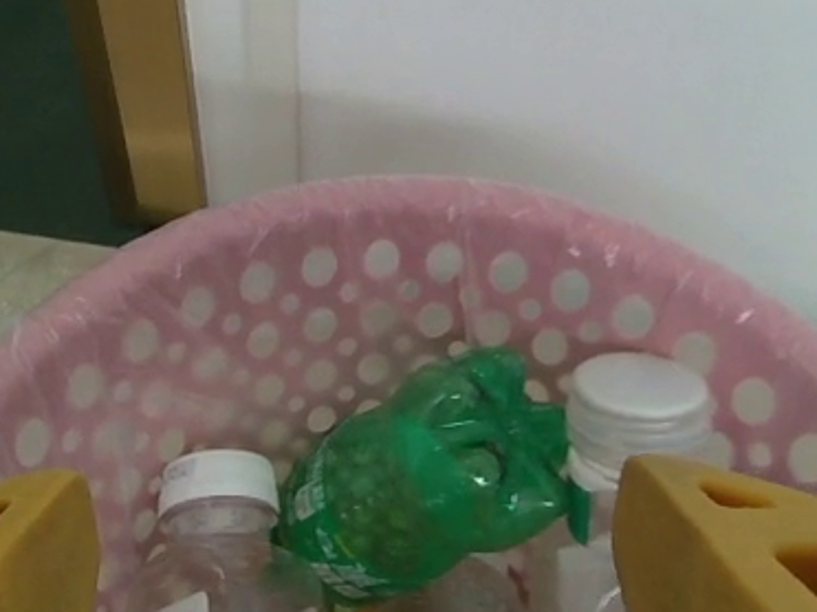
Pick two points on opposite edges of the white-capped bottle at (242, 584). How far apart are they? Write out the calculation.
Real span ≈ 5.8 cm
Opposite edges: (135, 584), (318, 584)
Apparent span = 318 - 135 = 183 px
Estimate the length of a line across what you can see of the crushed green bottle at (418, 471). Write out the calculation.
Real span ≈ 5.6 cm
Opposite edges: (375, 408), (474, 552)
Apparent span = sqrt((474 - 375)^2 + (552 - 408)^2) = 175 px
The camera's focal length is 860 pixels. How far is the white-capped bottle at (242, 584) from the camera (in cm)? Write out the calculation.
Distance = focal length * real span / apparent span = 860 * 5.8 / 183 = 27.3 cm
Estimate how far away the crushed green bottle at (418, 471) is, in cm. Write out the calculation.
Distance = focal length * real span / apparent span = 860 * 5.6 / 175 = 27.5 cm
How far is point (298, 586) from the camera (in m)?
0.27
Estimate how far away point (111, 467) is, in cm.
26.3
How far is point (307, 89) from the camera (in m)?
0.49
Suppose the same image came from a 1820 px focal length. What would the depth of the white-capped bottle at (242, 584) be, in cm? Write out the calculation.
Distance = focal length * real span / apparent span = 1820 * 5.8 / 183 = 57.7 cm
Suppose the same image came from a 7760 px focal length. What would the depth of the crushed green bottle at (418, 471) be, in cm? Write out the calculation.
Distance = focal length * real span / apparent span = 7760 * 5.6 / 175 = 248.3 cm
